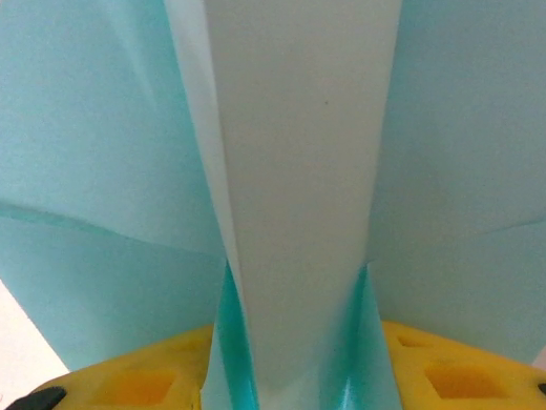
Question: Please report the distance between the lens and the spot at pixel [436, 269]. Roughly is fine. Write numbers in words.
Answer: Eight centimetres.

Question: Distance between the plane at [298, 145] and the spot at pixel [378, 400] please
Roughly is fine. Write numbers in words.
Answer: Five centimetres.

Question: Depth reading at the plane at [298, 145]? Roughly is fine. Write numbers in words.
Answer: Eight centimetres.

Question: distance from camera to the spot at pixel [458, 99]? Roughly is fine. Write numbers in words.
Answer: Eight centimetres.

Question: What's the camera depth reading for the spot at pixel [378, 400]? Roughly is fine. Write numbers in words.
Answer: Eight centimetres.

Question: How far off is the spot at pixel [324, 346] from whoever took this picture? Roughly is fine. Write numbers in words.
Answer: Nine centimetres.

